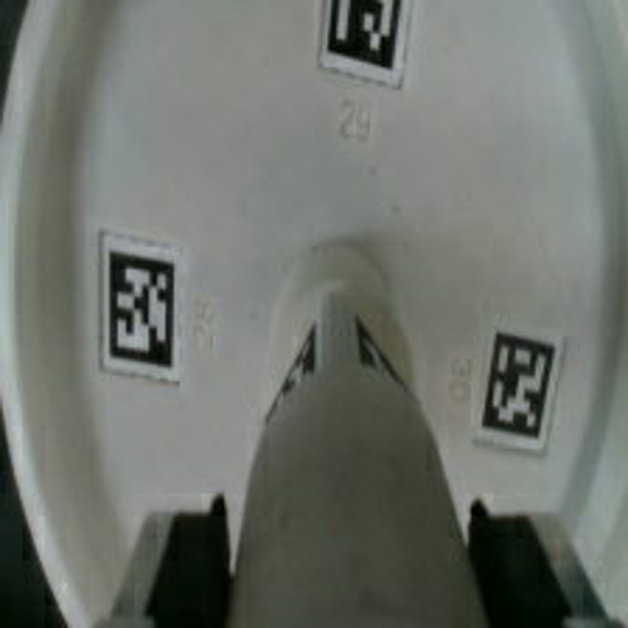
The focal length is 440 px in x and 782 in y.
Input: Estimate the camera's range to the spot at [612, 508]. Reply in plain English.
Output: Looks like 5.7 in.
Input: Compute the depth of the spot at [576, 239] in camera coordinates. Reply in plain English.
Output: I'd say 5.6 in.
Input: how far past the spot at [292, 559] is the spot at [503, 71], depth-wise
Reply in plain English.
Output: Just about 2.8 in.
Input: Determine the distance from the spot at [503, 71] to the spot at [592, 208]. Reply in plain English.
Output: approx 1.5 in
